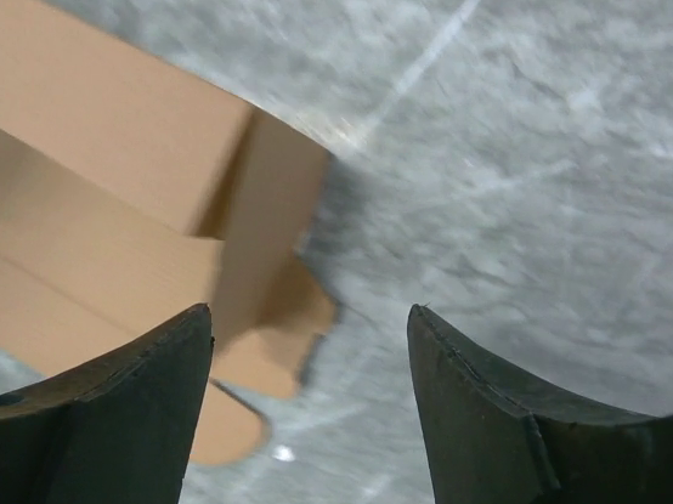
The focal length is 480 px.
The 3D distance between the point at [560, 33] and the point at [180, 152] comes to 7.0 inches.
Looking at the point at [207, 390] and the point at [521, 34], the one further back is the point at [207, 390].
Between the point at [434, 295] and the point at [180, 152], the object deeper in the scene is the point at [434, 295].
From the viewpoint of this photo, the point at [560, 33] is 8.6 inches away.
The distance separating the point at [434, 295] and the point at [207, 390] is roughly 5.3 inches.
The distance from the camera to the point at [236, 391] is 10.4 inches.
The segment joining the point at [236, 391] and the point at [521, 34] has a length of 9.1 inches.
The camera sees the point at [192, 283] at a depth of 10.4 inches.
